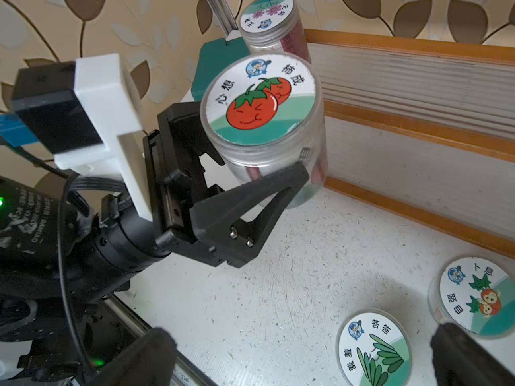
> Is the tomato lid seen at [261, 94] still farther away than 2 inches along the line the tool tip is pointing? (yes/no)
Yes
> Along the direction of approach, how far does the fruit-lidded seed container seen at [263, 124] lie ahead of the tips? Answer in a sentence.
Only counting the approach direction, the fruit-lidded seed container seen at [263, 124] is forward of the fingertip plane by 4.2 inches.
> How far must the end effector travel sideways and vertically to aim directly at the tomato lid seen at [261, 94]? Answer in a sentence.
For a straight-on approach to the tomato lid seen at [261, 94], shift the end effector 1.1 inches to the left and 2.4 inches up.
> From the wrist camera view, is the fruit-lidded seed container seen at [263, 124] on the gripper's left side? (yes/no)
Yes
> Tell me whether the fruit-lidded seed container seen at [263, 124] is above or below the gripper axis in the wrist view, and how far. Answer in a sentence.
On the wrist cam picture, the fruit-lidded seed container seen at [263, 124] is away from where the fingers aim, vertically, by 1.9 inches up.
